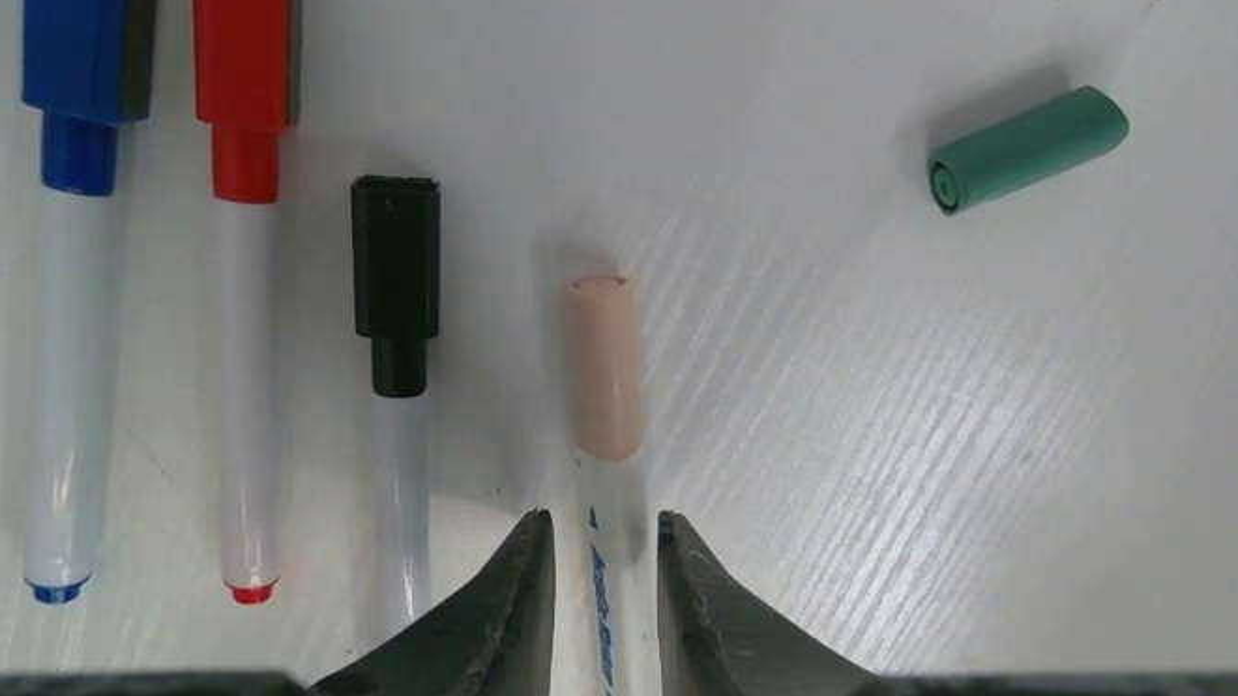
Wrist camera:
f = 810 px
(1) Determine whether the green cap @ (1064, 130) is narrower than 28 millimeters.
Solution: yes
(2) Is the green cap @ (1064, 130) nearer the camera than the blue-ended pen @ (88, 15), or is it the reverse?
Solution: the blue-ended pen
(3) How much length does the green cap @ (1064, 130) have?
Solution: 33 millimeters
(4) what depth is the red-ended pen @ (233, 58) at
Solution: 104 millimeters
